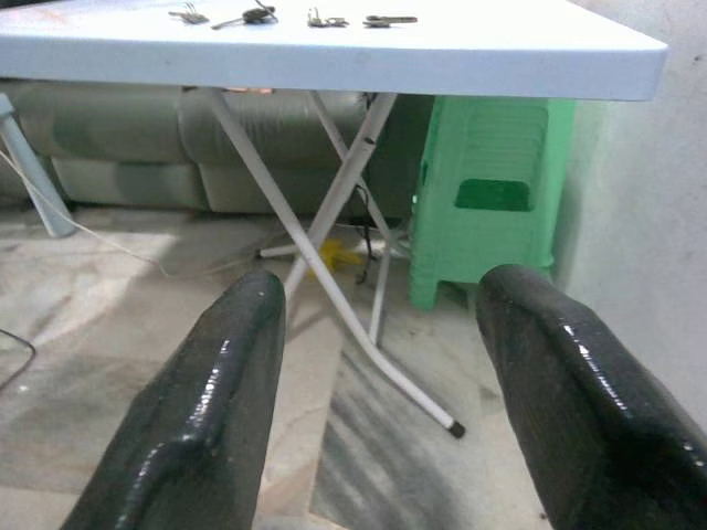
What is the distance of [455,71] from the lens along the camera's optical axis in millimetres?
397

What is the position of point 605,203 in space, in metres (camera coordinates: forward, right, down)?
(0.854, 0.492, -0.116)

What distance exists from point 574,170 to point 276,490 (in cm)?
92.4

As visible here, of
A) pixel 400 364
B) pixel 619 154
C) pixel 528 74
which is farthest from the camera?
pixel 400 364

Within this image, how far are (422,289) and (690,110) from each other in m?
0.663

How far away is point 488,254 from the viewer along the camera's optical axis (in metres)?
1.061

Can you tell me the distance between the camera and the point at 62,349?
1064mm

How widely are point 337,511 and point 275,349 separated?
808mm

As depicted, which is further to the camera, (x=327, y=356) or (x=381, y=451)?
(x=327, y=356)

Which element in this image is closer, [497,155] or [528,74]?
[528,74]

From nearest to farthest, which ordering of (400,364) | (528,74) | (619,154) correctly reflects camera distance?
(528,74), (619,154), (400,364)

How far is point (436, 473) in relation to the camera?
0.822 m

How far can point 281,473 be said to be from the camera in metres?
0.832

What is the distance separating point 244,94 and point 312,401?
0.866 m

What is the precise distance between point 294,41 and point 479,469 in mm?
781

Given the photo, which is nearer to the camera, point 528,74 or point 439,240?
point 528,74

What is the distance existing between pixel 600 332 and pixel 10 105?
163.4 cm

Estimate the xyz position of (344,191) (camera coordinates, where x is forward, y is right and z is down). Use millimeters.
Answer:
(747, -15, -121)

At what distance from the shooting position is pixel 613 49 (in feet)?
1.209

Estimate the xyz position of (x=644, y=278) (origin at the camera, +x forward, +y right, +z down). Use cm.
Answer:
(71.0, 47.2, 2.5)

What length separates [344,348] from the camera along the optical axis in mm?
1059

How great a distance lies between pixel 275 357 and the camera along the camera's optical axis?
0.089 meters

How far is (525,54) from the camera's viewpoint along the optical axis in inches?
14.97
